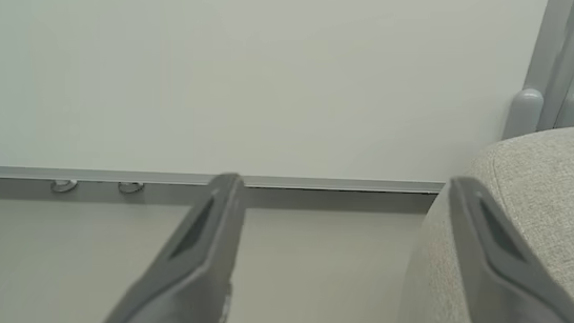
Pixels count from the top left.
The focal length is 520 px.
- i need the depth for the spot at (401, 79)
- 0.628 m, roughly.
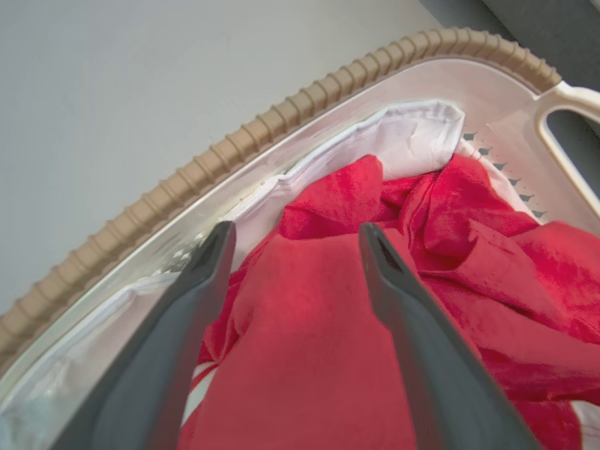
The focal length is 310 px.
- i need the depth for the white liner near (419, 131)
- 0.176 m, roughly.
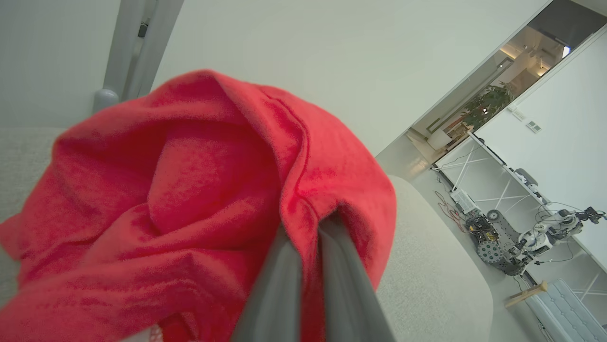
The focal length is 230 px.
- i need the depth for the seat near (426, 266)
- 0.468 m, roughly.
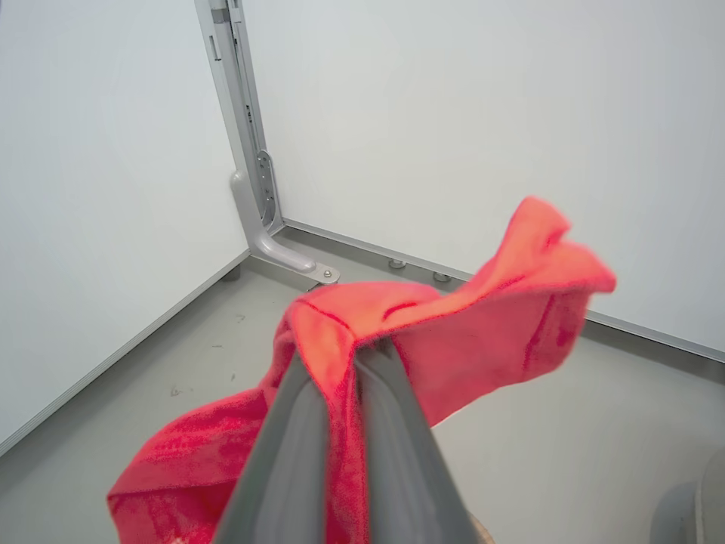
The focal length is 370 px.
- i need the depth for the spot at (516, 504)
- 0.477 m, roughly.
